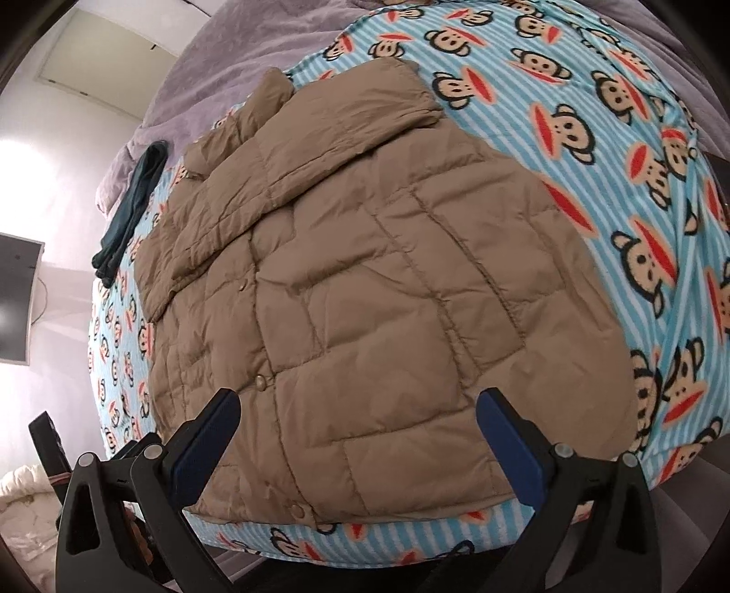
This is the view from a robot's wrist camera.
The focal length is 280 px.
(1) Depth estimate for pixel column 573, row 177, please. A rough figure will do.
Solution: 0.17m
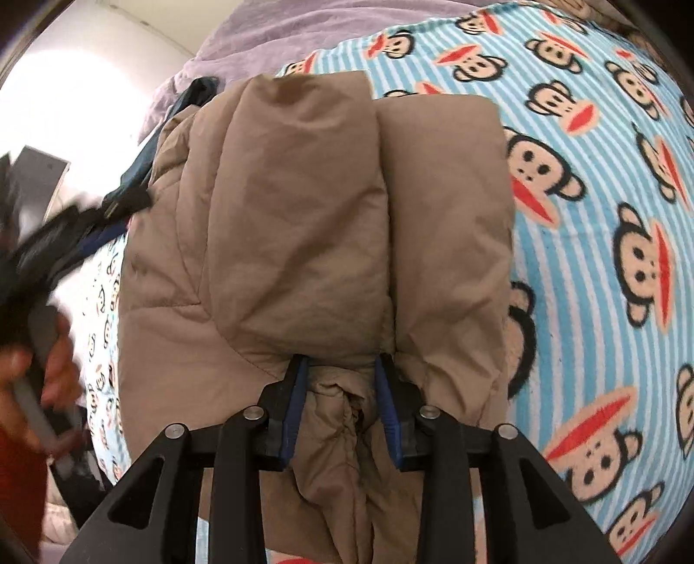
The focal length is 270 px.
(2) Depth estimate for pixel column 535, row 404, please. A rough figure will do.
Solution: 0.11m
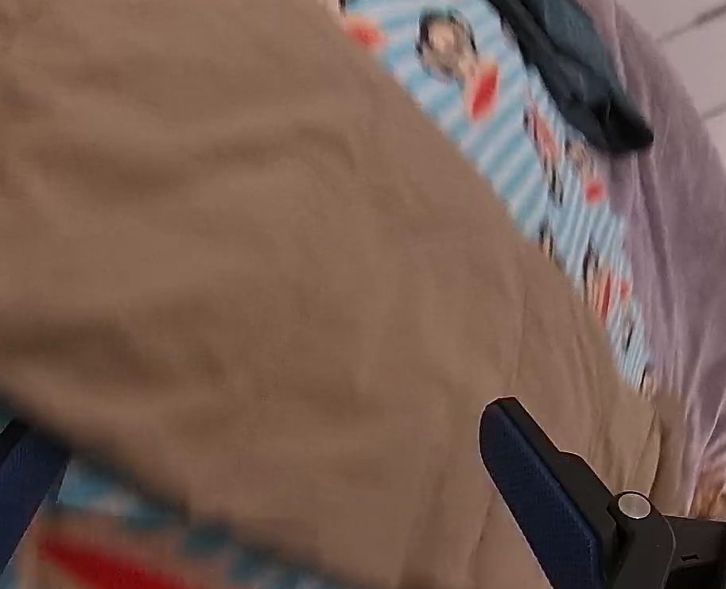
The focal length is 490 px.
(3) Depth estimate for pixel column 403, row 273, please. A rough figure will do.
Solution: 0.14m
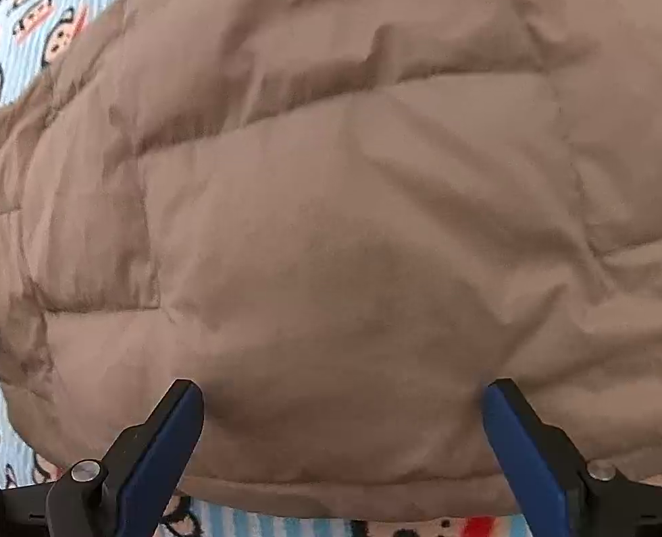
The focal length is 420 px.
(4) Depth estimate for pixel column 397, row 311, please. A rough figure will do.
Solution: 0.11m
